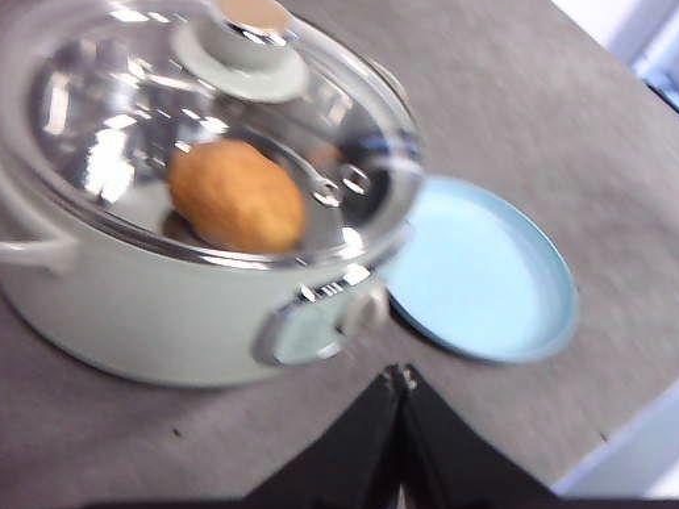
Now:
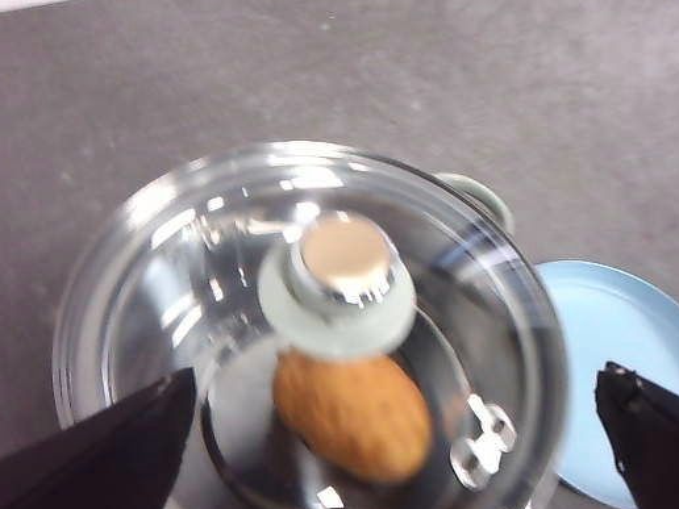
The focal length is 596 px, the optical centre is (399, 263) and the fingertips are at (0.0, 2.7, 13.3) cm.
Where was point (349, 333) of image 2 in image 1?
[245, 81]
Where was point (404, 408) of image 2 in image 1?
[283, 194]
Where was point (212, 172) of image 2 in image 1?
out of view
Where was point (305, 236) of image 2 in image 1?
out of view
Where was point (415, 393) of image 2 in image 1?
[294, 189]
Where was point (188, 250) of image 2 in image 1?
[125, 30]
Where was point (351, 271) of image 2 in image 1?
[255, 25]
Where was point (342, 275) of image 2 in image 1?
[248, 24]
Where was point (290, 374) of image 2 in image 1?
[188, 158]
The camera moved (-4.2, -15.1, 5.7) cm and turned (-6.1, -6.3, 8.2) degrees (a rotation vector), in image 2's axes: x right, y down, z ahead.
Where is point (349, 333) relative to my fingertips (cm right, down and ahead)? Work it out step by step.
Match in image 1: (245, 81)
Lens distortion: small
Without the rotation = (245, 81) rotated by (6.1, 6.3, -8.2) degrees = (280, 35)
Shift in y = 35 - 333 = -298 px
Pixels from centre = 35 - 263 = -228 px
Depth = (focal length * move down - pixels from centre * move ahead) / shift = (596 * (-15.1) - (-228) * 5.7) / (-298) = (-8999.6 - (-1299.6)) / (-298) = -7700 / (-298) = 25.8 cm
Right of the camera = (x - centre x) * depth / focal length = (349 - 399) * 25.8 / 596 = -2.2 cm
Down from the camera = (y - centre y) * depth / focal length = (333 - 263) * 25.8 / 596 = 3.0 cm
Offset = (right, down, depth) - fingertips = (-2.2, 3.0, 25.8) - (0.0, 2.7, 13.3) = (-2.2, 0.3, 12.5) cm
Would closing now pinch that exact spot? no
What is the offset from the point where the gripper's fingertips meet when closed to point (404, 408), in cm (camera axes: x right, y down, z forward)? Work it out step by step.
Match in image 1: (283, 194)
Lens distortion: small
Without the rotation = (283, 194) rotated by (6.1, 6.3, -8.2) degrees = (335, 143)
Shift in y = 143 - 408 = -265 px
Pixels from centre = 143 - 263 = -120 px
Depth = (focal length * move down - pixels from centre * move ahead) / shift = (596 * (-15.1) - (-120) * 5.7) / (-265) = (-8999.6 - (-684)) / (-265) = -8315.6 / (-265) = 31.4 cm
Right of the camera = (x - centre x) * depth / focal length = (404 - 399) * 31.4 / 596 = 0.3 cm
Down from the camera = (y - centre y) * depth / focal length = (408 - 263) * 31.4 / 596 = 7.6 cm
Offset = (right, down, depth) - fingertips = (0.3, 7.6, 31.4) - (0.0, 2.7, 13.3) = (0.3, 4.9, 18.1) cm
Would closing now pinch that exact spot? no
